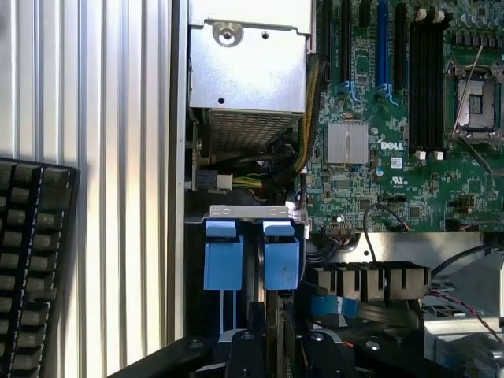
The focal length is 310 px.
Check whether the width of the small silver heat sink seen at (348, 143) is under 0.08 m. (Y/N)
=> Y
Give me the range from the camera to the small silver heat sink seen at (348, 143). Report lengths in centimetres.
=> about 31.1 cm
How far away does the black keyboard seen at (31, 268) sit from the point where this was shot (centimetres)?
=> about 26.8 cm
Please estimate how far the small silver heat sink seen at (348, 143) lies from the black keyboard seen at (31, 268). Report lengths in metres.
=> about 0.314 m
